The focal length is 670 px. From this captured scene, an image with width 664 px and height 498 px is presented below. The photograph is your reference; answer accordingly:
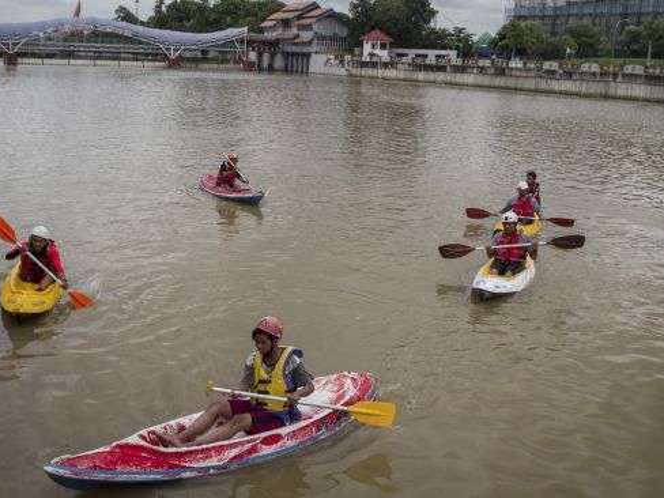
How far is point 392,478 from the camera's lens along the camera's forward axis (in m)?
7.50

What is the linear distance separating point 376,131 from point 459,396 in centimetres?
2897

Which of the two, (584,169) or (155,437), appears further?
(584,169)

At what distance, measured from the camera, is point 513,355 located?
10480 mm

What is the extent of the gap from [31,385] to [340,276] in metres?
6.36

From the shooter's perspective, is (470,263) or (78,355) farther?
(470,263)

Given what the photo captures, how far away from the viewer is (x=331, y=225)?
17.4 meters

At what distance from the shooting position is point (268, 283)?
43.3 ft

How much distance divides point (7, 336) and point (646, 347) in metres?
10.2

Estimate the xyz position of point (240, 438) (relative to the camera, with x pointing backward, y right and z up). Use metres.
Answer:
(-7.22, -0.98, -2.04)

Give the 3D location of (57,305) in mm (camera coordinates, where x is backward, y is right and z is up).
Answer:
(-11604, -4702, -968)

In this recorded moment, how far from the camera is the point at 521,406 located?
9033 millimetres

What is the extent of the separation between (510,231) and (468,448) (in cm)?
595

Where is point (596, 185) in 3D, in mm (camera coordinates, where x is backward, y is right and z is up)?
(-23647, 9420, 2253)

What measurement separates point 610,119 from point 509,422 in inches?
1710

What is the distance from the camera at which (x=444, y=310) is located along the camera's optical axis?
12.1 metres

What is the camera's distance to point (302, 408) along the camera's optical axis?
7.92 m

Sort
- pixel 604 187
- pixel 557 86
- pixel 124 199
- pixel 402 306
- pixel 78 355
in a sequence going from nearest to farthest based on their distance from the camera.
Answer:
pixel 78 355, pixel 402 306, pixel 124 199, pixel 604 187, pixel 557 86

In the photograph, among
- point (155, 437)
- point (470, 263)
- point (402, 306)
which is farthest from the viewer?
point (470, 263)

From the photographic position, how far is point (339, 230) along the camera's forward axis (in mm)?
16922

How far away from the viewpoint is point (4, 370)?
942 cm

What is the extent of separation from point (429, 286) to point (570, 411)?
478cm

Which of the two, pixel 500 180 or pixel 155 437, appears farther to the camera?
pixel 500 180
